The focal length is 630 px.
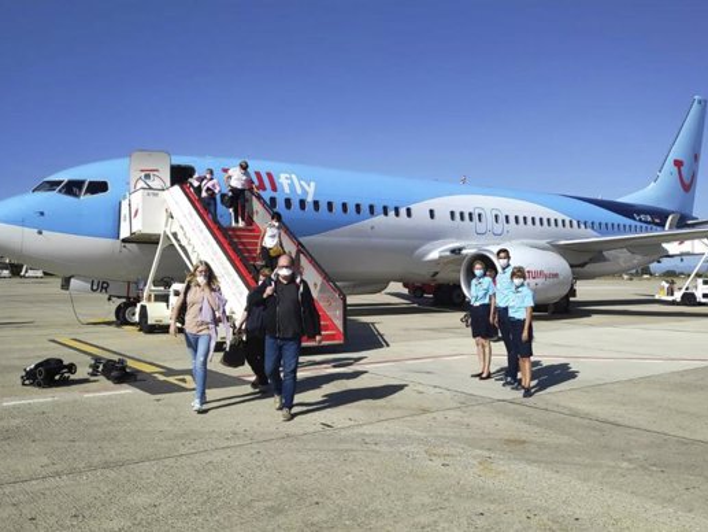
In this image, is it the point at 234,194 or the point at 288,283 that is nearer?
the point at 288,283

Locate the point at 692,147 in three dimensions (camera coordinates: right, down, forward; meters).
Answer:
(14.98, -5.25, 27.09)

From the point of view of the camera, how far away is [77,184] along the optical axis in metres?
13.5

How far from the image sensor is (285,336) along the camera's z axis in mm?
6226

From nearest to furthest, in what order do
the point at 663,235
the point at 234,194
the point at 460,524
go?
1. the point at 460,524
2. the point at 234,194
3. the point at 663,235

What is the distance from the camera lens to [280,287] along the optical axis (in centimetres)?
642

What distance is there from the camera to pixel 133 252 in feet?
44.5

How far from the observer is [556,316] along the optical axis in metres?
18.5

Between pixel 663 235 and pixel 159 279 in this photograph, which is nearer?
pixel 159 279

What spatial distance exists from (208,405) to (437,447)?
272 cm

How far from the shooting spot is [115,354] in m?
10.3

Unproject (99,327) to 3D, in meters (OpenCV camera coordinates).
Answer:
(-5.79, 1.39, 14.86)

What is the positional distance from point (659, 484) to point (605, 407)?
2.38 metres

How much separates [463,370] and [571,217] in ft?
49.0

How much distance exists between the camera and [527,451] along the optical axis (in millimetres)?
5058

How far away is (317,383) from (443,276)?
1129cm

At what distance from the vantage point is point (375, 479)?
4.44 metres

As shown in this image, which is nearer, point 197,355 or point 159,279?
point 197,355

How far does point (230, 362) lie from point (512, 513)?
4377mm

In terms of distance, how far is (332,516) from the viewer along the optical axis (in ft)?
12.5

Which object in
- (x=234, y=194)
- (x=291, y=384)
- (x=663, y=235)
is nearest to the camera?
(x=291, y=384)

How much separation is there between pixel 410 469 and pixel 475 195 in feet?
51.5

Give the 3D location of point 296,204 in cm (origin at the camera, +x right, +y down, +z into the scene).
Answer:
(-135, -144, 1505)
